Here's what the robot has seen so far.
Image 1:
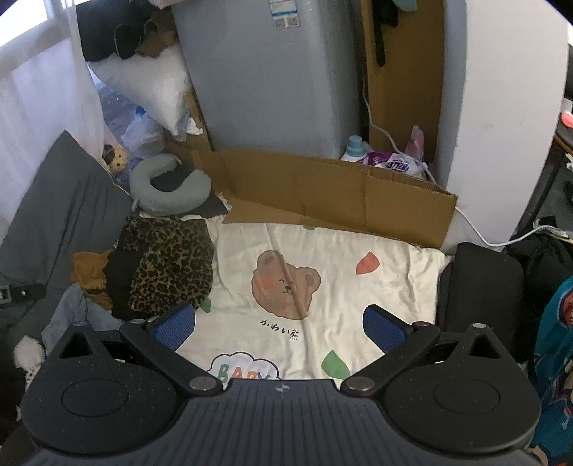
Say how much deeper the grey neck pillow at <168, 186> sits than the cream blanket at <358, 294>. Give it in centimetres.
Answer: 24.3 cm.
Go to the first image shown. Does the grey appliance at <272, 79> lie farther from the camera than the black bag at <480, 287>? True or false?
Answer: True.
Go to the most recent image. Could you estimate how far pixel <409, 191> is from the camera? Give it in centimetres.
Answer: 57.4 cm.
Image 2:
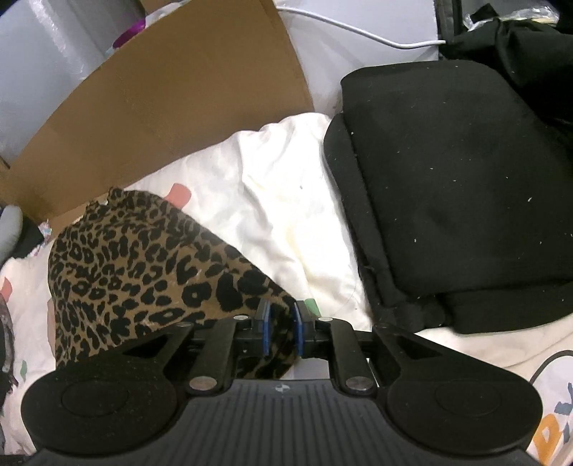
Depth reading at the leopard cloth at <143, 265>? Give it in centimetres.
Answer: 24.5 cm.
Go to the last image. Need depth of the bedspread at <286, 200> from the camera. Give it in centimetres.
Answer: 24.5 cm.
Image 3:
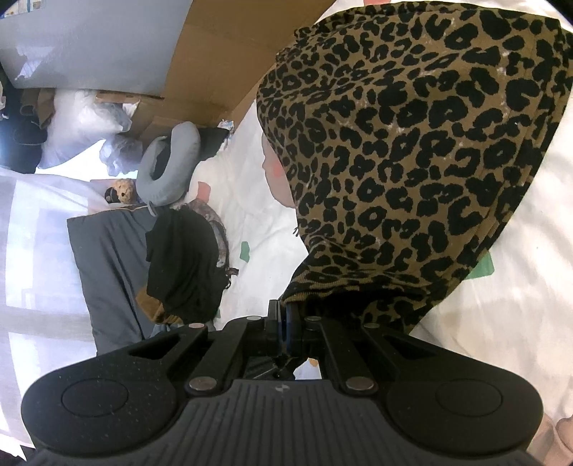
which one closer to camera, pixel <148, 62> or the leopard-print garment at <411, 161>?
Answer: The leopard-print garment at <411, 161>.
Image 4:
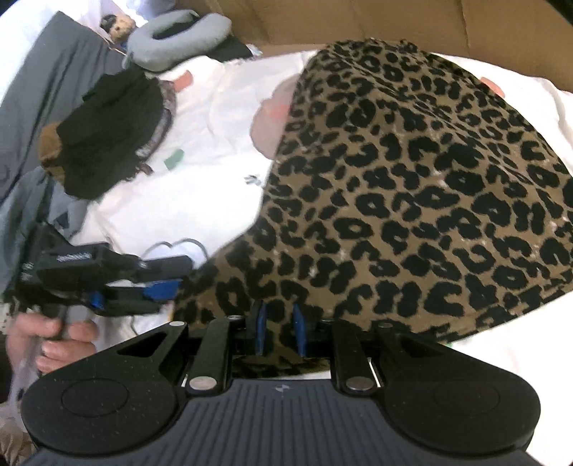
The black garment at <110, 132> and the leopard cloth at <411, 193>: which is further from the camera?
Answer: The black garment.
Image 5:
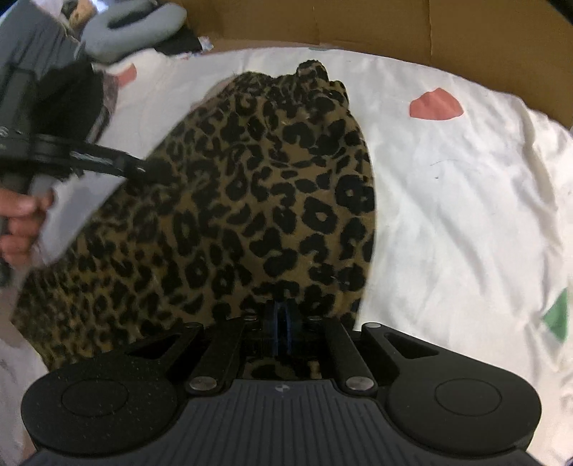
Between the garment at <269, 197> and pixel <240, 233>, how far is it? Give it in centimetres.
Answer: 3.1 cm.
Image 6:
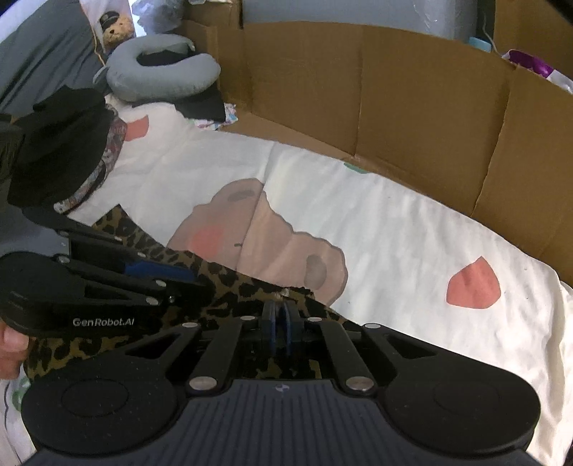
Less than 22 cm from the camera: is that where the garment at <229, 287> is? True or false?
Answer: True.
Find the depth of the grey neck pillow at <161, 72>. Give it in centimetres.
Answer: 42.7 cm.
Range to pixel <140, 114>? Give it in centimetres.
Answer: 41.4 cm.
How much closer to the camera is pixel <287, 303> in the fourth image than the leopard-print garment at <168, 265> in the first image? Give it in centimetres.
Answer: 46.5 cm.
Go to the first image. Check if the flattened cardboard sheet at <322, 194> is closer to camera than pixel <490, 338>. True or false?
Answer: False.
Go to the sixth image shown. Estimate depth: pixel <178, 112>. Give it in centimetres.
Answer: 43.5 cm.
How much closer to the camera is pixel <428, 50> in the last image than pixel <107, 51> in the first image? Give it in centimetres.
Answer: 40.1 cm.
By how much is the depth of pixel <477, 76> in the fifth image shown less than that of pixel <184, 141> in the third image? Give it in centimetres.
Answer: 44.1 cm.
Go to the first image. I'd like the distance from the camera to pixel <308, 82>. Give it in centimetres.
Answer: 60.0 cm.
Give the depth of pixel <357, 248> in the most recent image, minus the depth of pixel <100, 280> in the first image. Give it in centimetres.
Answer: -41.3 cm.
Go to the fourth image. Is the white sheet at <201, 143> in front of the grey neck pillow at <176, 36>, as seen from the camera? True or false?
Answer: True.
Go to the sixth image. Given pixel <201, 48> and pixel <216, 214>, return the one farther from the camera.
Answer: Pixel <201, 48>.
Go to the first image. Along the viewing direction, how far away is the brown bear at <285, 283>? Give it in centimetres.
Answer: 68.5 cm.
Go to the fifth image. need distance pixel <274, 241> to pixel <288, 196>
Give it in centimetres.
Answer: 3.3 cm.
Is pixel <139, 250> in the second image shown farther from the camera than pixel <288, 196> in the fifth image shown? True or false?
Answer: True.
